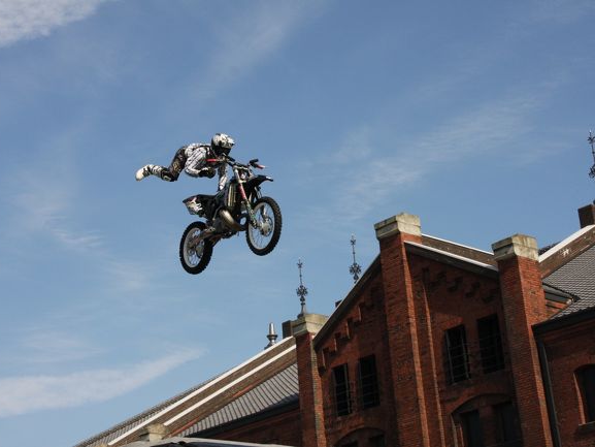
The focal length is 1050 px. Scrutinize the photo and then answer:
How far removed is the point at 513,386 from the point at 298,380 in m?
9.78

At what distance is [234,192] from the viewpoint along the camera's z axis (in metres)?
16.4

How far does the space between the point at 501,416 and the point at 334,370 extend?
7214 millimetres

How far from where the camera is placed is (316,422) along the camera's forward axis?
3632 centimetres

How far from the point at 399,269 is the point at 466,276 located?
268 centimetres

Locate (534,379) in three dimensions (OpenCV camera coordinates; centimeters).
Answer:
(679, 446, 3029)

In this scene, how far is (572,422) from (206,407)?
1804cm

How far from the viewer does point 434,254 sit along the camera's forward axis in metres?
34.1

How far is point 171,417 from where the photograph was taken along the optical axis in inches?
1723

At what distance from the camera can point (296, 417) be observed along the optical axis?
37.8 m

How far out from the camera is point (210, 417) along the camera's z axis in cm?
4278

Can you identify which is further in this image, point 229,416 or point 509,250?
point 229,416

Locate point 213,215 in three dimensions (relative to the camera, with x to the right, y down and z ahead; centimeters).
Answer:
(-136, -13, 1713)

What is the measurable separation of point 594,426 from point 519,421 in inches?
95.6

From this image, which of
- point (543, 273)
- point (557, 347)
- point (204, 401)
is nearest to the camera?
point (557, 347)

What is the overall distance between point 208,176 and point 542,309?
1748cm

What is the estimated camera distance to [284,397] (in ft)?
132

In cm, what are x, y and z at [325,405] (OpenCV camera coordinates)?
(97, 632, 3673)

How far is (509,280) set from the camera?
31.6 m

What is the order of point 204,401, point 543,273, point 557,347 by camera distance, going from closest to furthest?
1. point 557,347
2. point 543,273
3. point 204,401

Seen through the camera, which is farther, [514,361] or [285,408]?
[285,408]

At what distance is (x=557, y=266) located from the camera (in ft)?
121

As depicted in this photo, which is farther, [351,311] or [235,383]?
[235,383]
